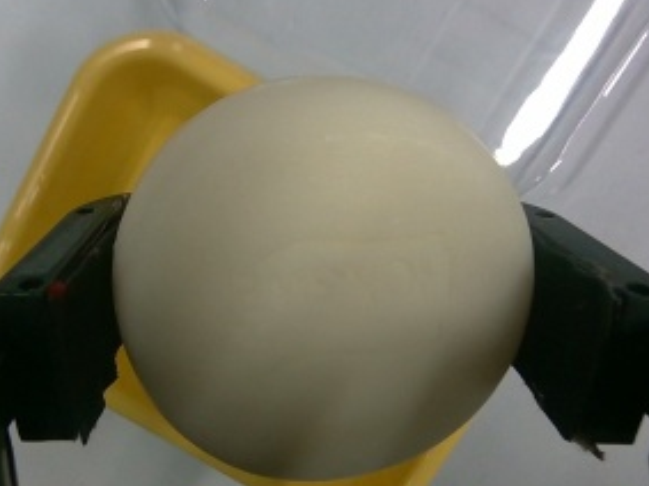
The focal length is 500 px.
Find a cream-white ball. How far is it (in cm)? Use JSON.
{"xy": [324, 260], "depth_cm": 7.0}
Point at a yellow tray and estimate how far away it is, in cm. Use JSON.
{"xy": [154, 76], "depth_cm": 13.0}
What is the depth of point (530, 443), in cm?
16.3
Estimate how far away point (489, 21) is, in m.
0.146
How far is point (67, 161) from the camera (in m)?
0.130
